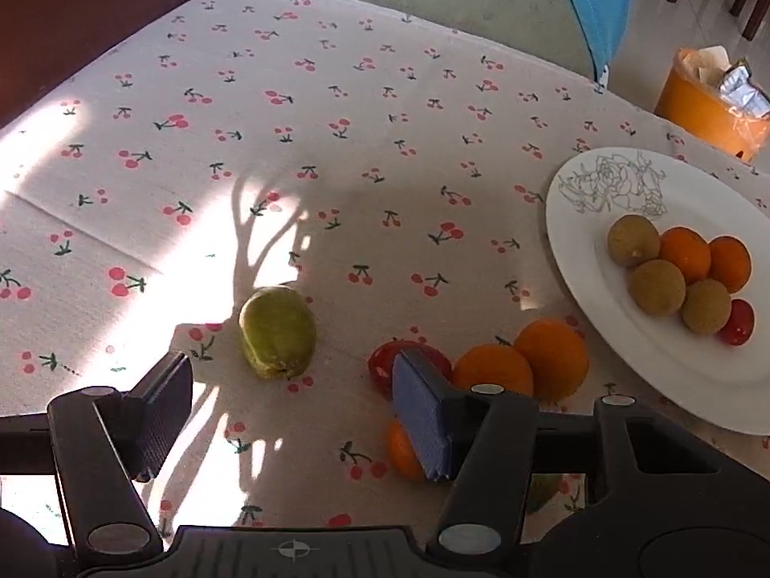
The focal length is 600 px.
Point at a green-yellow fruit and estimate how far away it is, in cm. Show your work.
Location: (275, 325)
Edge pixels: (277, 287), (277, 378)
Span in pixels = 378 − 287 = 91 px
Physical span ≈ 3.3 cm
Distance from the camera = focal length × physical span / span in pixels = 600 × 3.3 / 91 = 21.8 cm
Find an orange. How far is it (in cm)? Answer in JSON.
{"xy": [556, 358], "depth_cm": 21.2}
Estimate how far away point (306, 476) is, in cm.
19.5
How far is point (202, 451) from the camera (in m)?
0.20
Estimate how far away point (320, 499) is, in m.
0.19
